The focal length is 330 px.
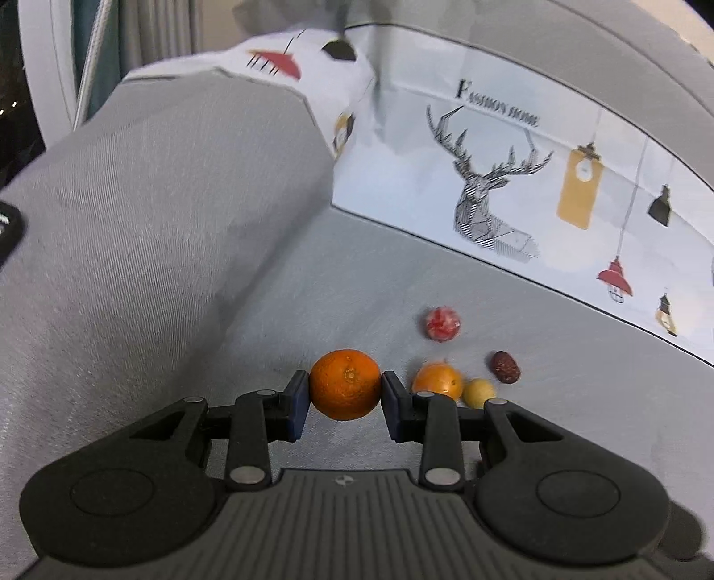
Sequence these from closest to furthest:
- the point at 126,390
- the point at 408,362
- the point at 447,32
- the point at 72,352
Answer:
1. the point at 72,352
2. the point at 126,390
3. the point at 408,362
4. the point at 447,32

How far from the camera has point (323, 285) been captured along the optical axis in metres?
0.31

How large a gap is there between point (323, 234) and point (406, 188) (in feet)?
0.47

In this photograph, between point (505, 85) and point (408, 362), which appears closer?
point (408, 362)

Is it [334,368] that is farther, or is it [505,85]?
[505,85]

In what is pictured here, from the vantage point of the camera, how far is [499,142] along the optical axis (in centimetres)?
39.2

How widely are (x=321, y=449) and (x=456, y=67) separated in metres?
0.47

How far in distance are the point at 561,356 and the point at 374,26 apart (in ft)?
1.59

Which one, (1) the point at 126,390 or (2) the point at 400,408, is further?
(1) the point at 126,390

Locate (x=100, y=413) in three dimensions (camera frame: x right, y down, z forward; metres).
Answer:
(-0.113, 0.052, 0.114)

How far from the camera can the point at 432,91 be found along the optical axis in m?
0.38

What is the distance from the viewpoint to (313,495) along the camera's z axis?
55 mm

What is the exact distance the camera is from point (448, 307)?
0.966ft

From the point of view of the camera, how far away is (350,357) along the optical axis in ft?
0.49

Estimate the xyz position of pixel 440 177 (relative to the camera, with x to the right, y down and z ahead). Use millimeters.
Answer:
(126, -164, 418)

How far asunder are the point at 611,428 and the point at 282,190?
403 mm

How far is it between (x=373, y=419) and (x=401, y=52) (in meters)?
0.44

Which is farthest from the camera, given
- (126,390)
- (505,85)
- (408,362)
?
(505,85)

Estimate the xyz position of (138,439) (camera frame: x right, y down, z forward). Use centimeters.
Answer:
(-5.1, 3.4, 6.4)

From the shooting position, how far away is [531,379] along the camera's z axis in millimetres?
286

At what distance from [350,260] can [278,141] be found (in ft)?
0.47

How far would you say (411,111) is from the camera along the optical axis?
0.40 m

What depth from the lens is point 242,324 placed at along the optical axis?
0.27 m
